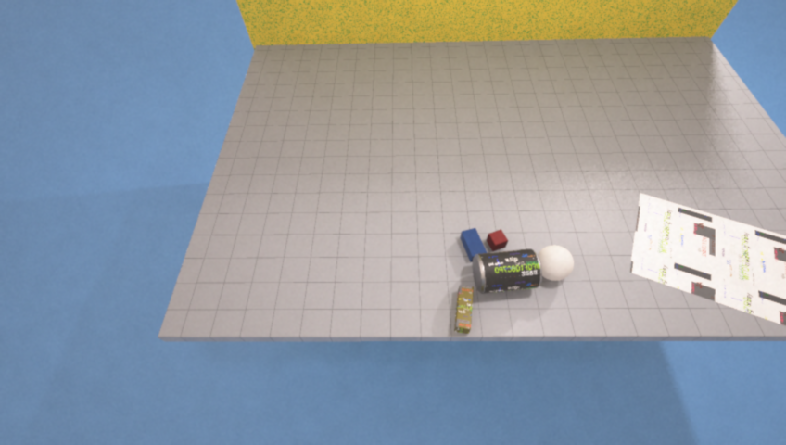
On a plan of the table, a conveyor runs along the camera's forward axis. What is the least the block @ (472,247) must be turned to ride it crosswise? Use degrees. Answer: 75
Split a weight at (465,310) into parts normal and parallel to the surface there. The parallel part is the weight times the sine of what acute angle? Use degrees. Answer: 0
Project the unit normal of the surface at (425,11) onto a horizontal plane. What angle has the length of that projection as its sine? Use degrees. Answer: 90
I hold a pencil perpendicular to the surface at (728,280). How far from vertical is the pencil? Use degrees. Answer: 0
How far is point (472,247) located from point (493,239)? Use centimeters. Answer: 5
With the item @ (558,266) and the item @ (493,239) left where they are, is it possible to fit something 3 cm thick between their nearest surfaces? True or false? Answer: True.
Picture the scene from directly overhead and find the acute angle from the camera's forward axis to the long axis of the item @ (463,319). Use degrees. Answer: 12
